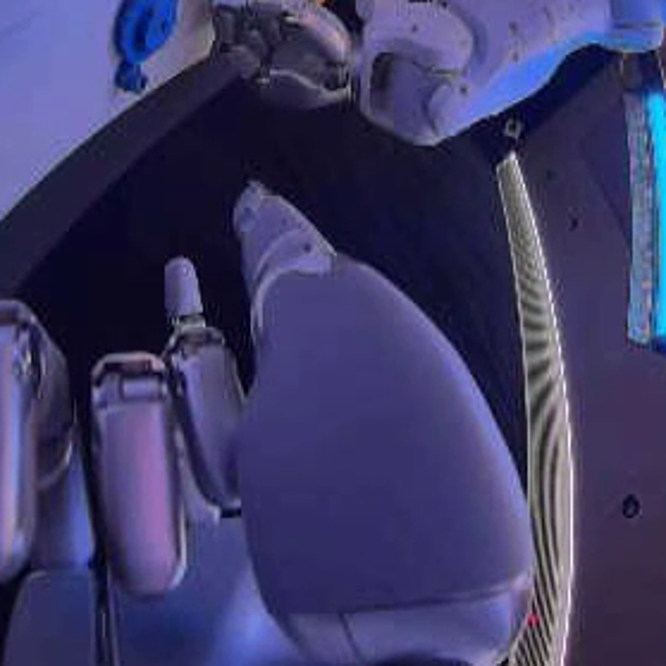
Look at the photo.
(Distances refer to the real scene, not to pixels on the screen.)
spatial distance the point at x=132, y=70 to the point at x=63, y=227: 14.6 centimetres
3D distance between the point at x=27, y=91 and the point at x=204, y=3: 19.4 centimetres
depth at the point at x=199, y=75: 33.2 centimetres
